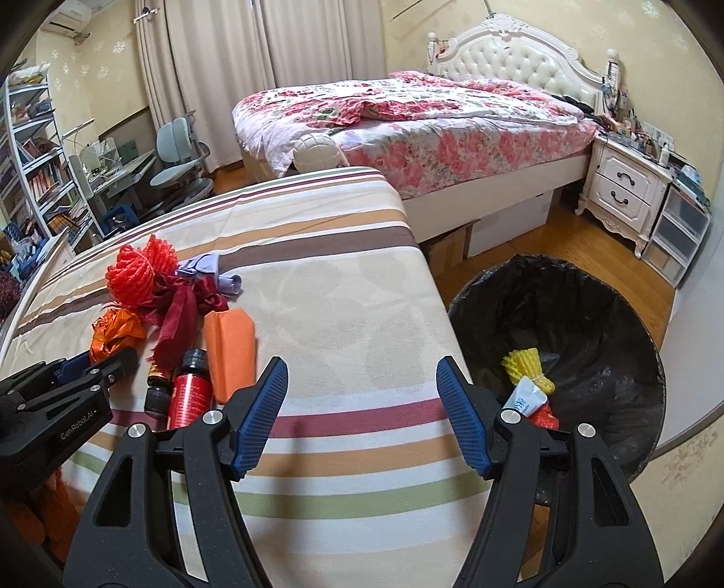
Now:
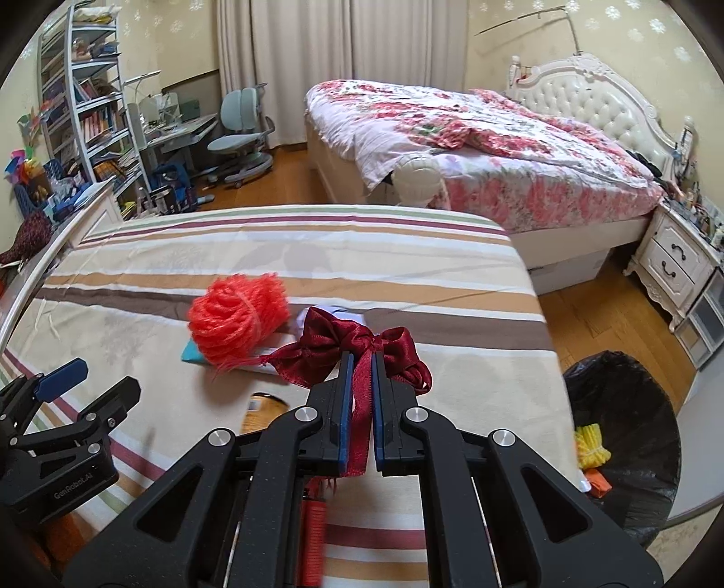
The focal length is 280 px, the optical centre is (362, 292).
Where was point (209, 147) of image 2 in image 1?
[152, 183]
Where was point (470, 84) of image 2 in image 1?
[391, 69]
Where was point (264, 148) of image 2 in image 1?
[205, 173]
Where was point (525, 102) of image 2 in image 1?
[447, 75]
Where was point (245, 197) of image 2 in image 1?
hidden
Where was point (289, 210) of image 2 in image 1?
[193, 206]
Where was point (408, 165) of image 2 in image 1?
[302, 146]
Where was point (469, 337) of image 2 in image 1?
[316, 250]
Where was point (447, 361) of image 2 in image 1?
[291, 270]
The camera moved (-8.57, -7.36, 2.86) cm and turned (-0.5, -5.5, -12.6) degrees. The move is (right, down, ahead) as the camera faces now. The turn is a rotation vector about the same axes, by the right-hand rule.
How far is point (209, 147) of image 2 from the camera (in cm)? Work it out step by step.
In image 1: (152, 183)
Lens distortion: too large to triangulate
Estimated depth ≈ 175.8 cm
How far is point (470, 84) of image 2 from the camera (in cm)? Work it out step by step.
In image 1: (391, 69)
Lens distortion: too large to triangulate
Estimated depth ≈ 232.7 cm
